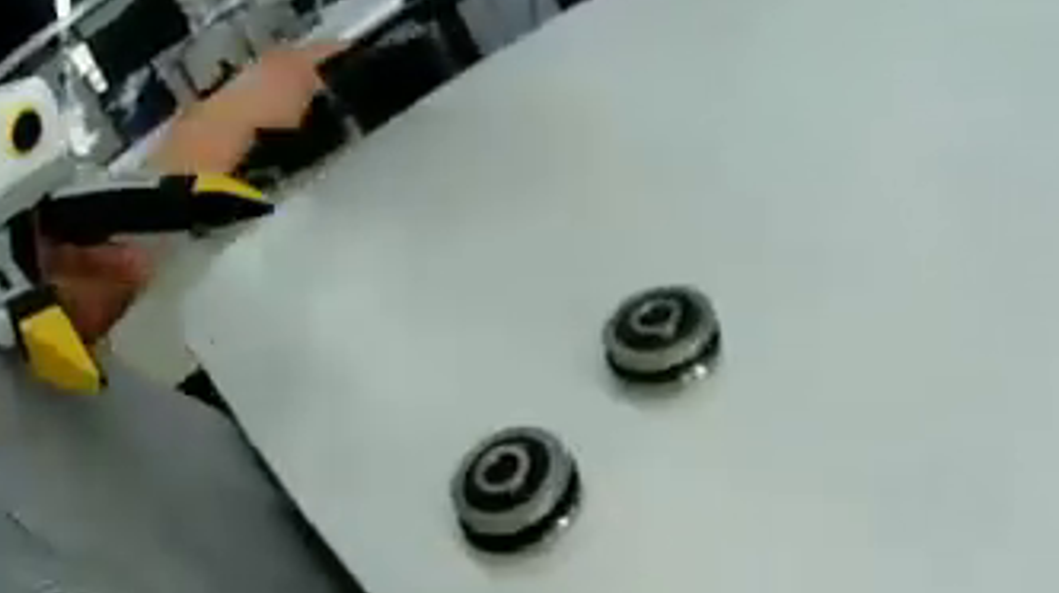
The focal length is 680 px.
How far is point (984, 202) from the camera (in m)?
0.276
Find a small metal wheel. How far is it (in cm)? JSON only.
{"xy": [515, 483], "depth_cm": 21.7}
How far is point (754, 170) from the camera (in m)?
0.361
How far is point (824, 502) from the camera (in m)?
0.194
